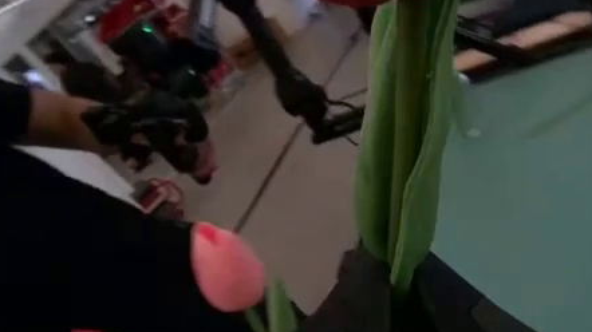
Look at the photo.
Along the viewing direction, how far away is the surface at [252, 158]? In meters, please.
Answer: approx. 3.641m
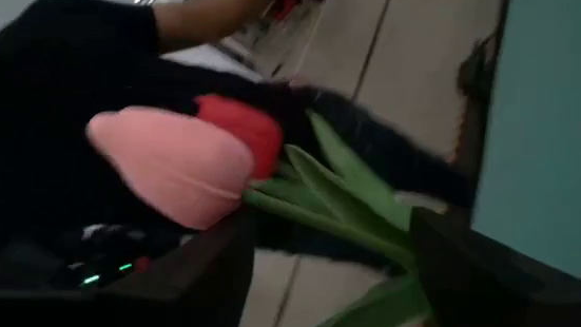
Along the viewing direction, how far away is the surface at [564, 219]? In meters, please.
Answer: approx. 0.294m
